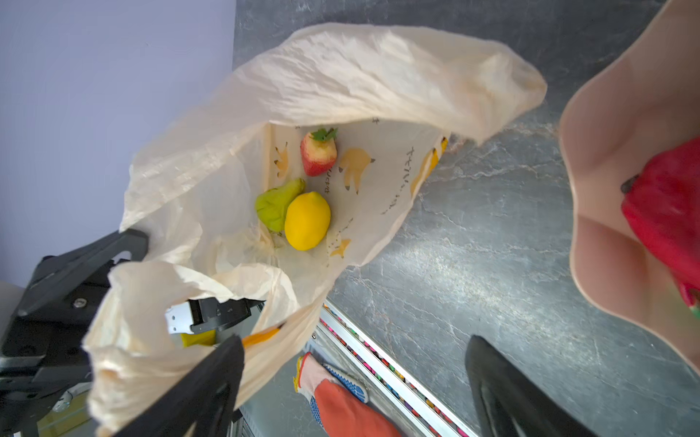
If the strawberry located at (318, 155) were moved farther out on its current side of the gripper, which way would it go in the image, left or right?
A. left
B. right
A.
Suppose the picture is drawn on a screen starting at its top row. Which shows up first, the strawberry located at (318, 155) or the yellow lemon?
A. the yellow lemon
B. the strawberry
B.
